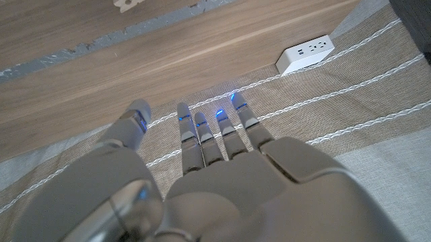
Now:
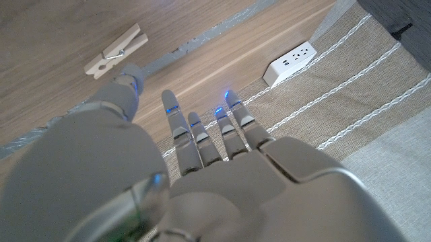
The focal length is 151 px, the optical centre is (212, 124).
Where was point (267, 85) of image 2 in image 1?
[278, 72]
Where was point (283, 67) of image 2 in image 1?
[297, 56]
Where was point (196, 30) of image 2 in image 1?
out of view
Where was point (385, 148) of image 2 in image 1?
[379, 155]
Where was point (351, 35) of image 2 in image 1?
[375, 38]
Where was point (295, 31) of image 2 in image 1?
[316, 19]
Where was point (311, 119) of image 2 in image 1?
[313, 113]
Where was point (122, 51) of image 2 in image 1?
out of view
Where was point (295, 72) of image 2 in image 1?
[309, 65]
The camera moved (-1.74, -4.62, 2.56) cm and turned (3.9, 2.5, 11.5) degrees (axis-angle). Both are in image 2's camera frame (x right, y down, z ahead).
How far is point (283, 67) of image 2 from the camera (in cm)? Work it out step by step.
In image 1: (297, 56)
Lens distortion: small, but non-square pixels can throw off triangulation
Depth by eye: about 45.2 cm
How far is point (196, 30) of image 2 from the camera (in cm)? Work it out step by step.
In image 1: out of view, so can't triangulate
Depth by eye: about 21.2 cm
